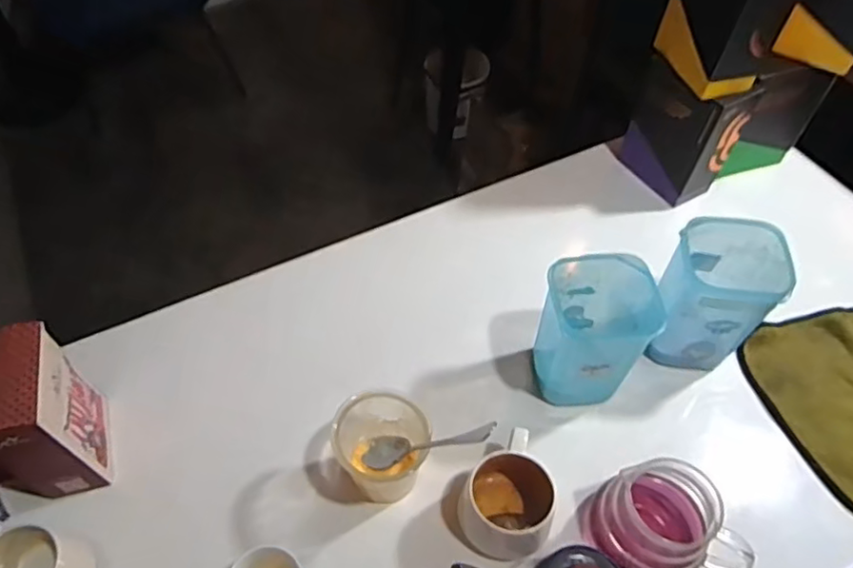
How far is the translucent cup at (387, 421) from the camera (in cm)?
59.6
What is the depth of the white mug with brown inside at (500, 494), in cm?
57.7
